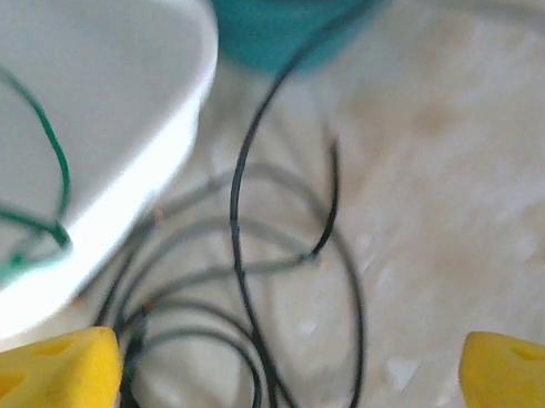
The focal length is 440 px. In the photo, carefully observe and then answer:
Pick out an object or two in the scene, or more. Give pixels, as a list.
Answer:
- black cables (240, 257)

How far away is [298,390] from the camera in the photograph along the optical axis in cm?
17.4

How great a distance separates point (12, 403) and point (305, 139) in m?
0.176

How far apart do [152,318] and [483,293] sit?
0.479 ft

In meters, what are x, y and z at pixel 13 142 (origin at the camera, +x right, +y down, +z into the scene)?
(-0.117, -0.028, 0.200)

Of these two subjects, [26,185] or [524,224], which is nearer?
[26,185]

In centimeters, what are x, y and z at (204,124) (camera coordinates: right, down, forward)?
(-3.3, -3.9, 21.7)

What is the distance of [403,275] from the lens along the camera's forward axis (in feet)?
0.644

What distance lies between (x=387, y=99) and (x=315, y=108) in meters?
0.041

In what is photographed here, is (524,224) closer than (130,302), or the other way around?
(130,302)

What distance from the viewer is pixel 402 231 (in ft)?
0.672

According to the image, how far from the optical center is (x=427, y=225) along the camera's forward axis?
0.680 ft

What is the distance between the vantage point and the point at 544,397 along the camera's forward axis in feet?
0.213

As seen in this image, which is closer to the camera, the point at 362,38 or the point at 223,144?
the point at 223,144

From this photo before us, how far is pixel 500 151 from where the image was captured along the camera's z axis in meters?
0.229

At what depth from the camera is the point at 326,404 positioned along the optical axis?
17.2cm

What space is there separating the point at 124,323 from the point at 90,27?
0.483ft

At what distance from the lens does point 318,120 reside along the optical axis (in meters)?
0.225
